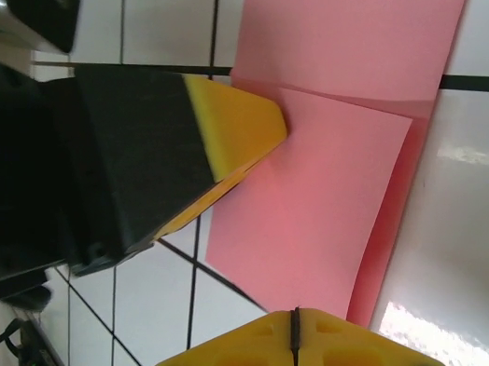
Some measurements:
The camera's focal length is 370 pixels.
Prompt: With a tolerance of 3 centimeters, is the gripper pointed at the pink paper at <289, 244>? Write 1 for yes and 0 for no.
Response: 1

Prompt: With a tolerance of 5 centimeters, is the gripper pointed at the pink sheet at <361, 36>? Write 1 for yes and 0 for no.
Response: 0

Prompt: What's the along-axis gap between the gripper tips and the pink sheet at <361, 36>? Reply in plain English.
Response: Approximately 6.5 centimeters.

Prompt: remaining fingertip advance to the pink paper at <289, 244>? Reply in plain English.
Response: 5.8 centimeters in the pointing direction.

